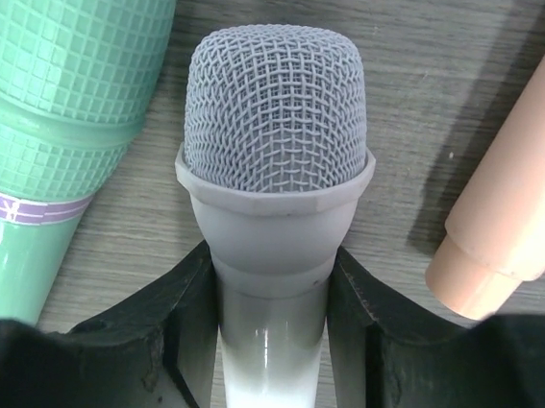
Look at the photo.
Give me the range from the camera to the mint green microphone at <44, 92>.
3.5 in

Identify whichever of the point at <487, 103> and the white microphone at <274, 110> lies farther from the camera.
the point at <487, 103>

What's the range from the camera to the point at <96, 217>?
5.9 in

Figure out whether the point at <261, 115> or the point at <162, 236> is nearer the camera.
the point at <261, 115>

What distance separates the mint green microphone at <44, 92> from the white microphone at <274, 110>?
1.9 in

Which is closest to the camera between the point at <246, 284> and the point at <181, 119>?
the point at <246, 284>

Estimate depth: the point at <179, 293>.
3.8 in

